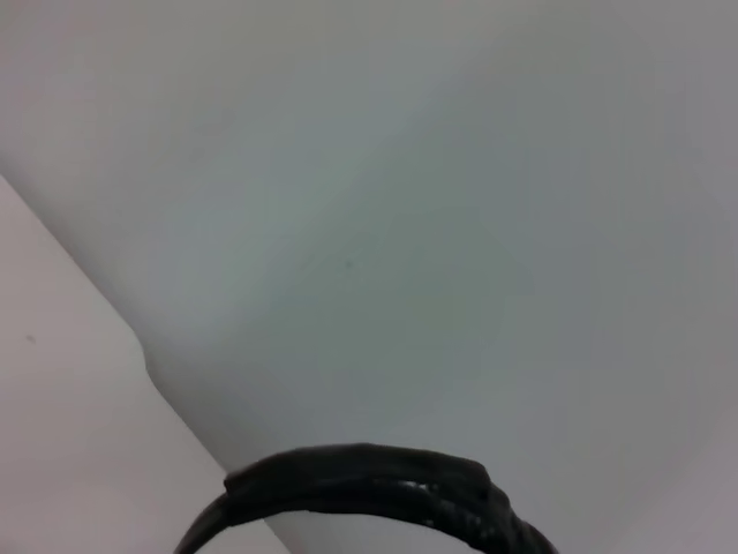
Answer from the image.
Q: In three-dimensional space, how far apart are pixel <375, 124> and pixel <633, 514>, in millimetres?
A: Straight line: 308 mm.
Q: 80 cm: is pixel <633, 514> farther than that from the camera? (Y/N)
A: N
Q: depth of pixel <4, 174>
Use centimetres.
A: The camera is 63.1 cm from pixel <4, 174>.
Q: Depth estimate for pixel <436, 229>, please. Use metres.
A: Roughly 0.481 m.
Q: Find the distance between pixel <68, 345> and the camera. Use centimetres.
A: Roughly 48.1 cm.
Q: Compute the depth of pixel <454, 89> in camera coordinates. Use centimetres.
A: Estimated at 48.7 cm.
